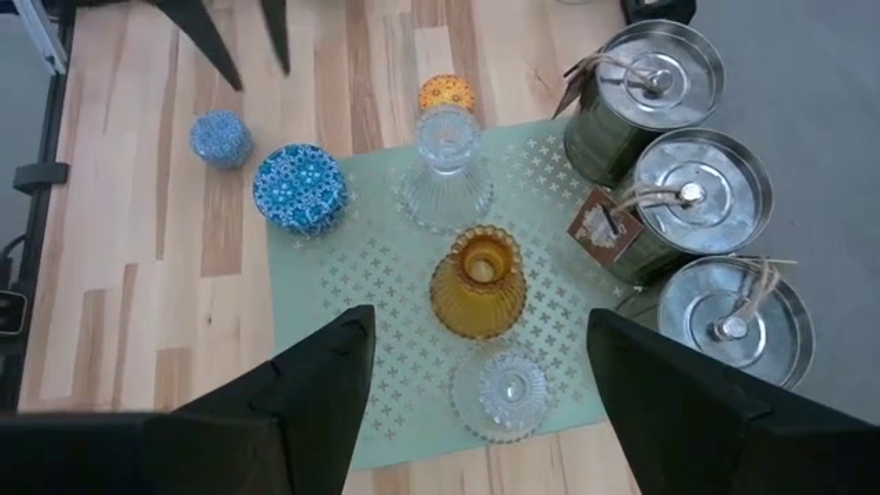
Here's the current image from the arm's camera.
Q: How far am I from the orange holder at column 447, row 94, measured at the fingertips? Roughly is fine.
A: 17 inches, roughly.
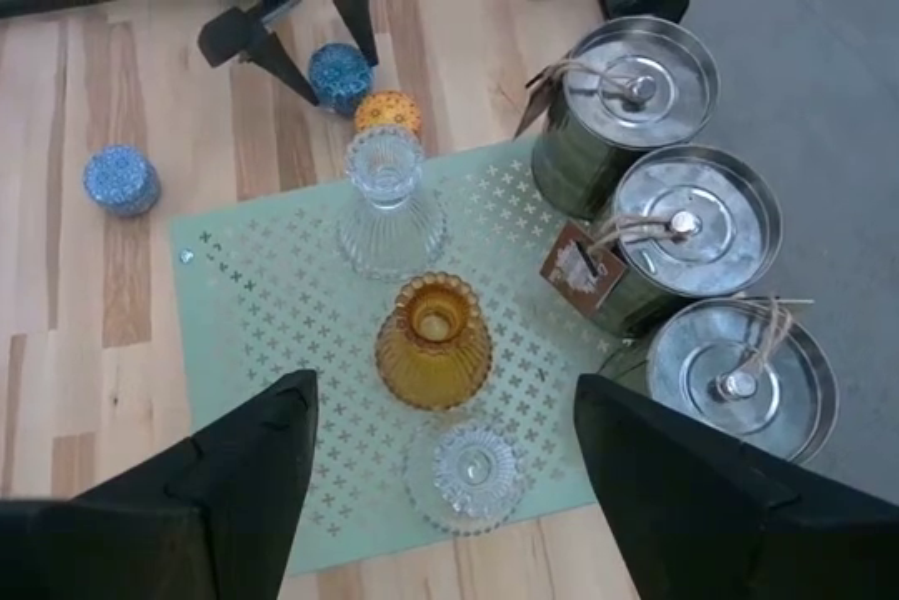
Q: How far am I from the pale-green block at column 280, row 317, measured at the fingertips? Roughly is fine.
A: 9 inches, roughly.
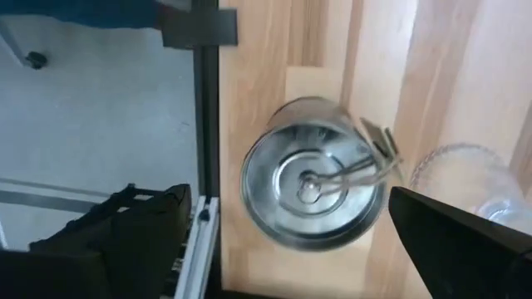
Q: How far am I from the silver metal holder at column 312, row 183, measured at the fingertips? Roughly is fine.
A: 1 inch, roughly.
